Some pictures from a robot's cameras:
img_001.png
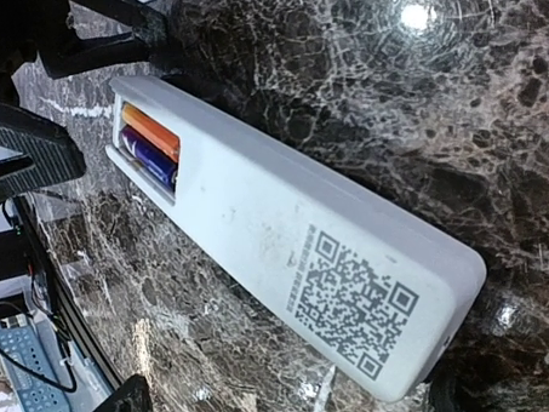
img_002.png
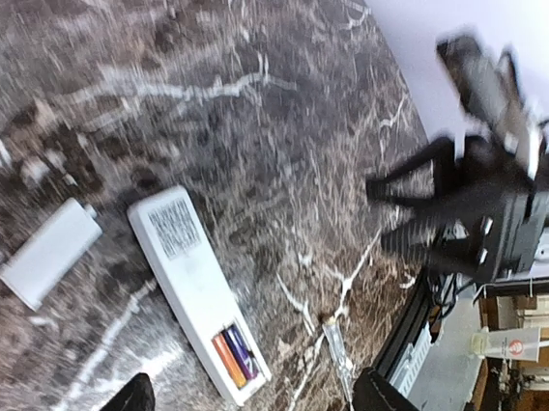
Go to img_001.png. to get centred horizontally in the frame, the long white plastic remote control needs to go left.
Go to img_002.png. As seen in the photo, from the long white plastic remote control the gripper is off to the right.
